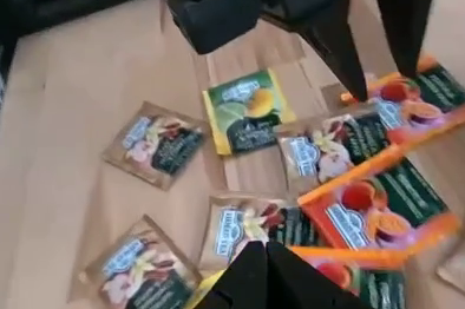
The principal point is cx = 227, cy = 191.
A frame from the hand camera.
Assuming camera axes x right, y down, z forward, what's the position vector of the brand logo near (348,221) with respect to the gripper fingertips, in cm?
(6.2, 0.1, 13.0)
